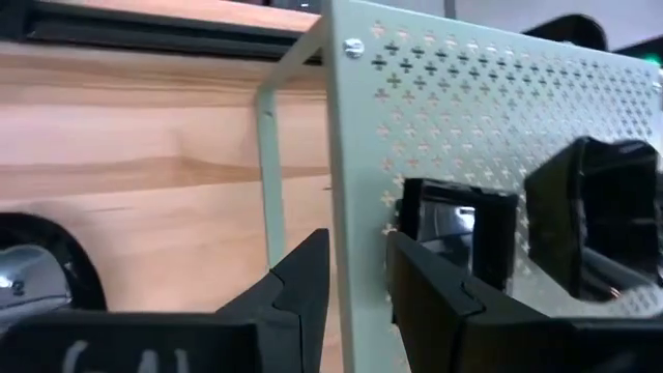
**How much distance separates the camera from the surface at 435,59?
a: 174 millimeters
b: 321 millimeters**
a

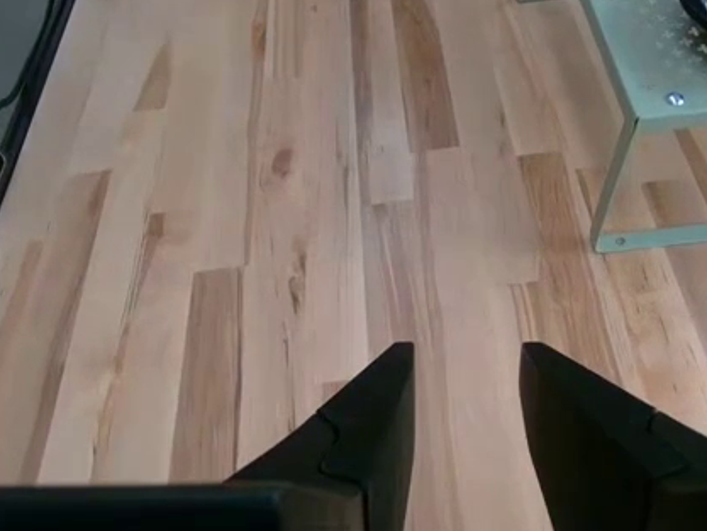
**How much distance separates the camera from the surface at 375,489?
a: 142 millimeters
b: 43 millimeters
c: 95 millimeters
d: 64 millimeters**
d

